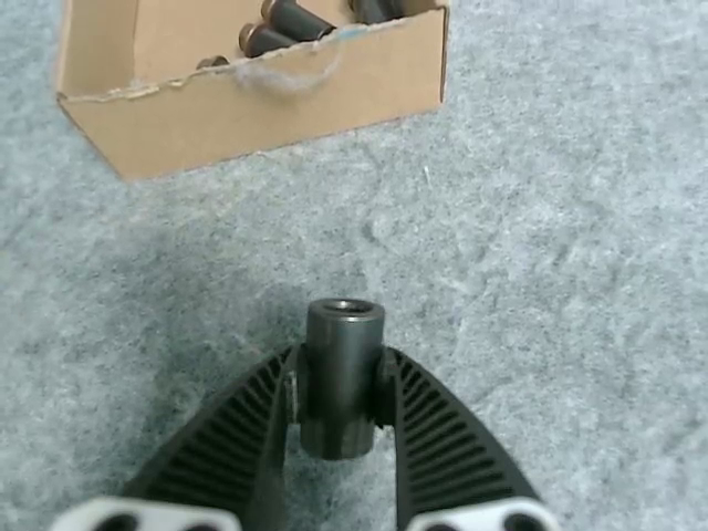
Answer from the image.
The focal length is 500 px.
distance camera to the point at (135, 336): 0.187 meters
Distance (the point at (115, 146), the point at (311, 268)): 0.097 meters
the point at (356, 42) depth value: 0.189 meters
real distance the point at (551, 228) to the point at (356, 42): 0.102 meters
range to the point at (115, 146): 0.206 meters
